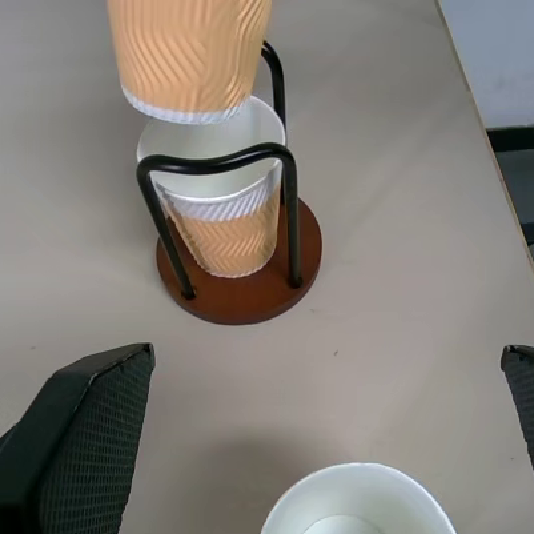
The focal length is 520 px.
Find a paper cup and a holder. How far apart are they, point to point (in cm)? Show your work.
Paper cup: at (187, 53), depth ≈ 18.6 cm
Holder: at (252, 298), depth ≈ 31.3 cm
Gap in the image plane ≈ 8.5 cm
Depth gap = 31.3 - 18.6 = 12.7 cm
Distance = sqrt(gap in the image plane^2 + depth gap^2) = sqrt(8.5^2 + 12.7^2) = 15.3 cm
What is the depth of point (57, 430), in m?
0.066
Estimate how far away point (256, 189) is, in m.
0.240
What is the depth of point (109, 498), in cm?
7.9
